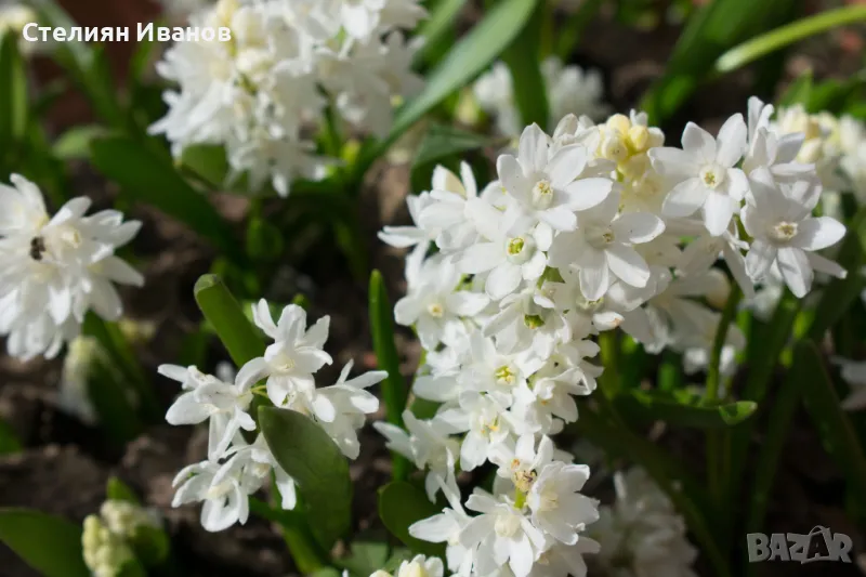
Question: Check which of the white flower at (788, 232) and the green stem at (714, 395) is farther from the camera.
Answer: green stem

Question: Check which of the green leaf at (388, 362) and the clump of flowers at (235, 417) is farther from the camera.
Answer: green leaf

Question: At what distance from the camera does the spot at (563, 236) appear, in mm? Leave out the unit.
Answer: 201

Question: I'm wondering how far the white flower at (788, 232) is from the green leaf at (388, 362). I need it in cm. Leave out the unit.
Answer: 7.8

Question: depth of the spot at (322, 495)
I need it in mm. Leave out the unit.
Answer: 229

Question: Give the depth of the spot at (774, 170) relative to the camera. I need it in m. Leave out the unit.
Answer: 0.210

